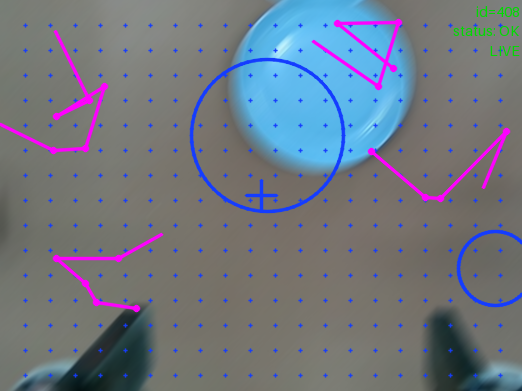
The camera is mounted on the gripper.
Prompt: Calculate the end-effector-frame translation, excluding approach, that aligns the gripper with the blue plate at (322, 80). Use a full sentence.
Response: Along its own axes, the gripper should go toward the blue plate at (322, 80) by 0.012 m to the right and 0.097 m up.

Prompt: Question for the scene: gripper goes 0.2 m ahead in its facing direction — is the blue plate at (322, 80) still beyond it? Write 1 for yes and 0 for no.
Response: 1

